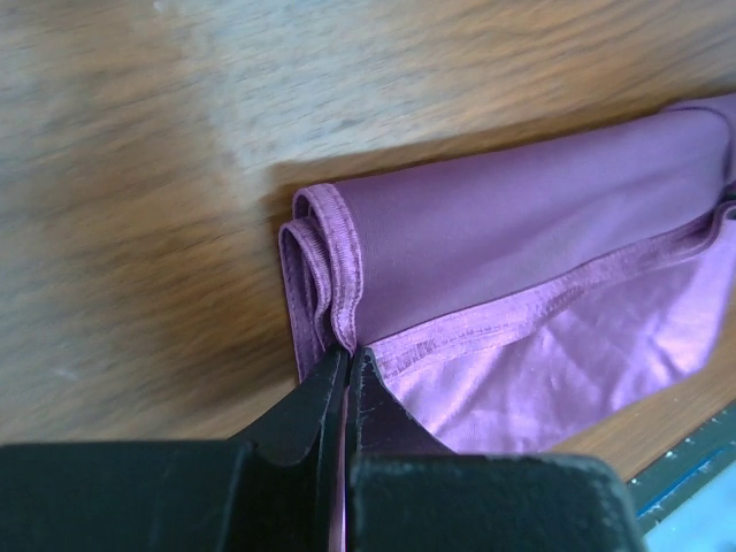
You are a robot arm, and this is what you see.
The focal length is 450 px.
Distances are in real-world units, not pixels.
how far is it the spot at pixel (197, 216) to the spot at pixel (190, 360)
A rough figure will do.
4 centimeters

Distance, the spot at pixel (268, 227) to the spot at pixel (649, 455)? A rough figure will do.
37 centimeters

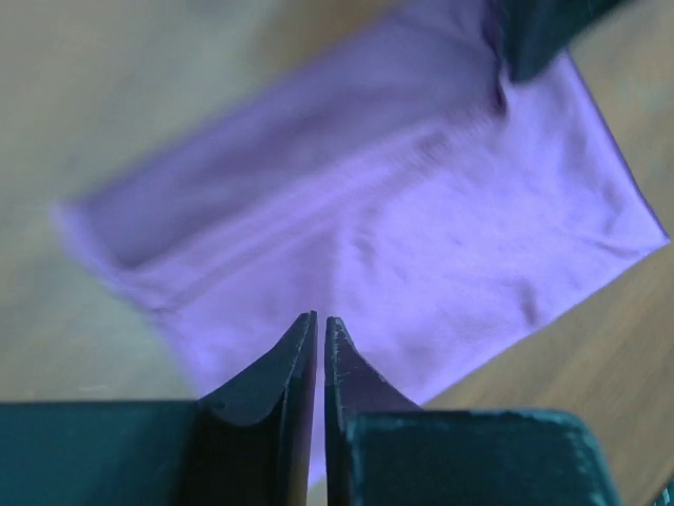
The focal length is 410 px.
how far is it the spot at pixel (359, 100) to the spot at pixel (648, 217)
A rough figure will do.
17 centimeters

Distance, the spot at pixel (151, 388) to the spot at pixel (518, 196)? A rough figure will do.
21 centimeters

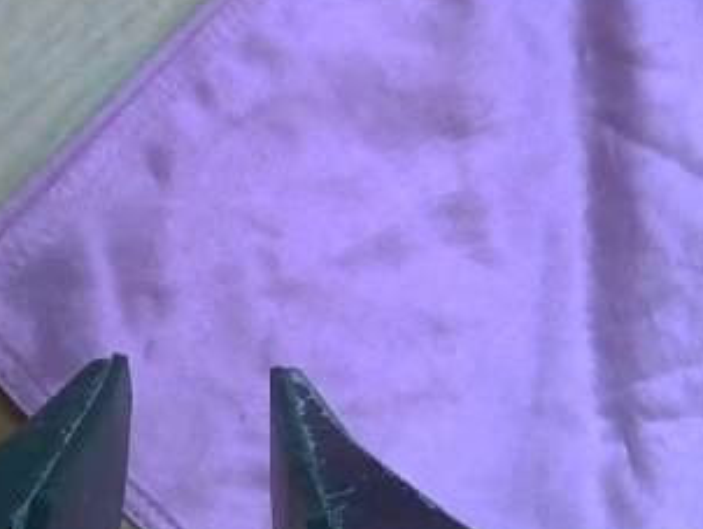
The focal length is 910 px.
how far is it the spot at pixel (469, 450) to the spot at pixel (366, 334)
A rough figure will do.
4 centimeters

Distance, the spot at pixel (233, 420) to the spot at pixel (194, 152)? A rough figure will do.
7 centimeters

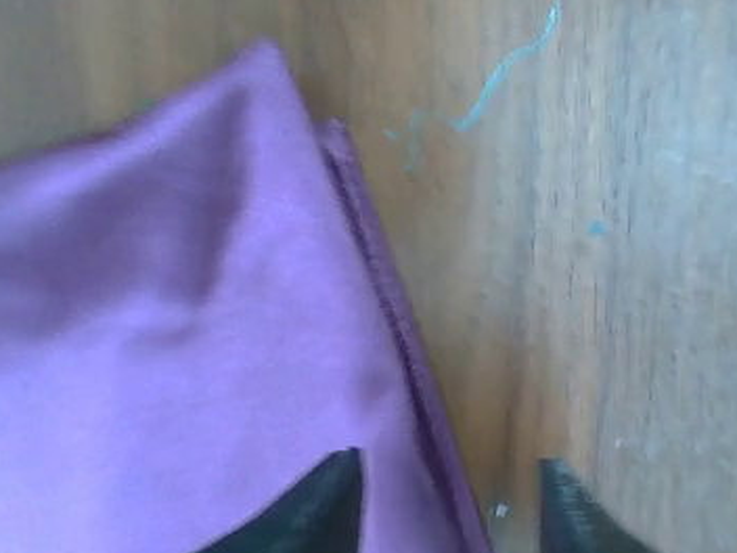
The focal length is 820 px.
how far is it the spot at pixel (114, 47) to the spot at pixel (689, 283)
A rough figure will do.
13 centimeters

Distance, the spot at pixel (82, 168) to the spot at pixel (15, 227)? A rough figure will do.
2 centimeters

